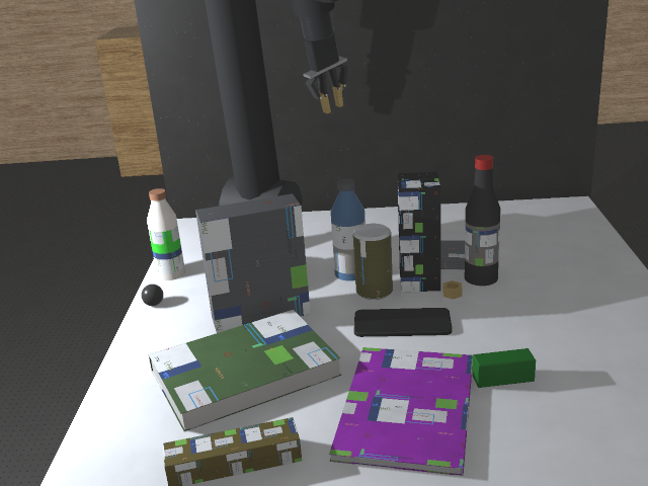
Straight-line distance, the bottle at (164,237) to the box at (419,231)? 0.48m.
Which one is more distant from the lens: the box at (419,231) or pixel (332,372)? The box at (419,231).
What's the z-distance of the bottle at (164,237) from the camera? 1.40m.
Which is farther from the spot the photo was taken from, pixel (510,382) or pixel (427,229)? Pixel (427,229).
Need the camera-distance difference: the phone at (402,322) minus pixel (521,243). -0.25m.
